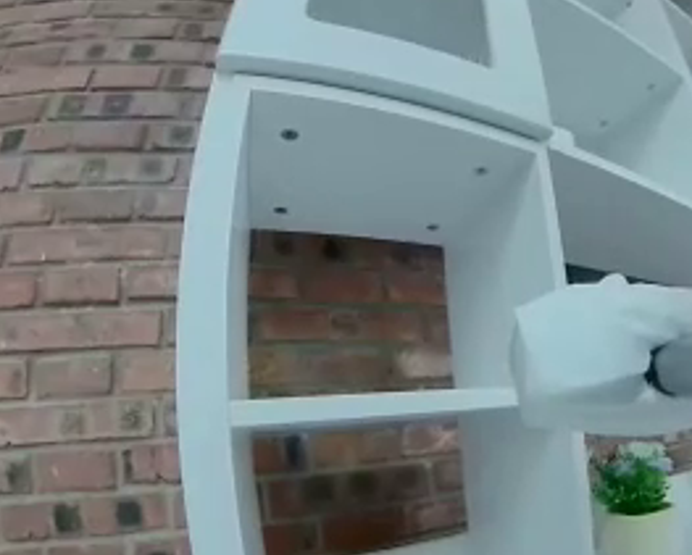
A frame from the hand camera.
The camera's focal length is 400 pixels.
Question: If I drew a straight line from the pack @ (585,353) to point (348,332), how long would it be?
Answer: 456 millimetres

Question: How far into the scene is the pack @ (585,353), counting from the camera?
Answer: 149 millimetres

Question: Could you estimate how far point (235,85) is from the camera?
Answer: 324 millimetres

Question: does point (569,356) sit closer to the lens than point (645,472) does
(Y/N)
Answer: Y

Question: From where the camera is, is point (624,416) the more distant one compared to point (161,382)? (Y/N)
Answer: N

